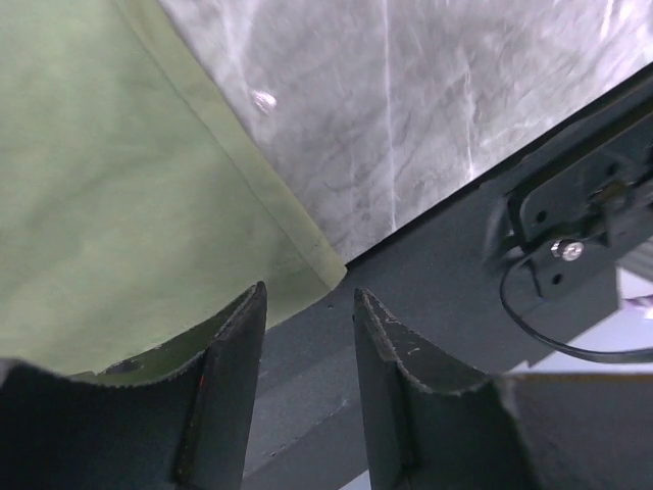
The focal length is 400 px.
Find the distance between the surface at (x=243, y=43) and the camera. Roughly 12.8 centimeters
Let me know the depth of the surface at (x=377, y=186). Roughly 16.2 centimeters
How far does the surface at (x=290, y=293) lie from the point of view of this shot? Roughly 16.9 centimeters
